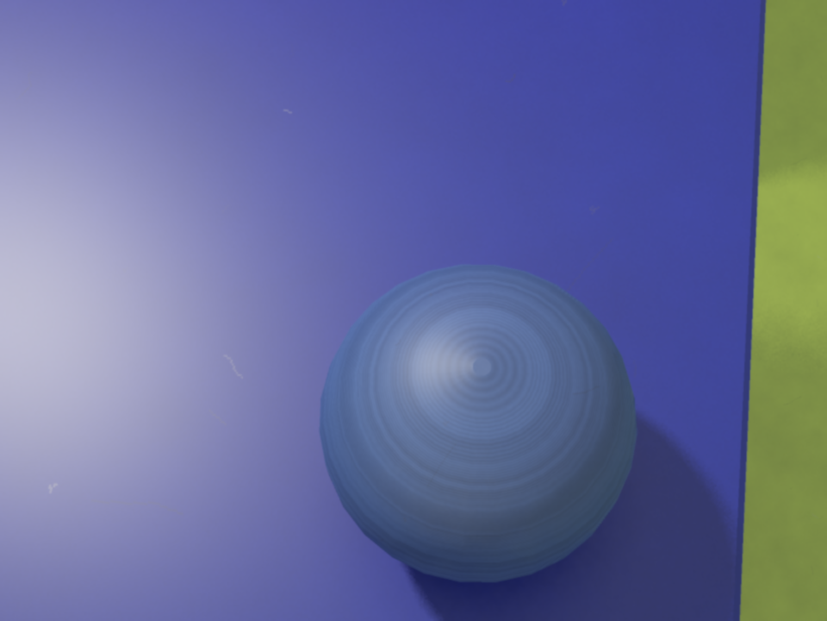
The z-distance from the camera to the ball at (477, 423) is 8 inches.
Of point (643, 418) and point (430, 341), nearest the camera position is point (430, 341).
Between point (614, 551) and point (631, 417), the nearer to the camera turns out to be point (631, 417).
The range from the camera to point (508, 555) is 9 inches.
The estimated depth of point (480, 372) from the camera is 9 inches.
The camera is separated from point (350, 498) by 9 inches.
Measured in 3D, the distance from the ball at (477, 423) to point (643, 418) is 3 inches.
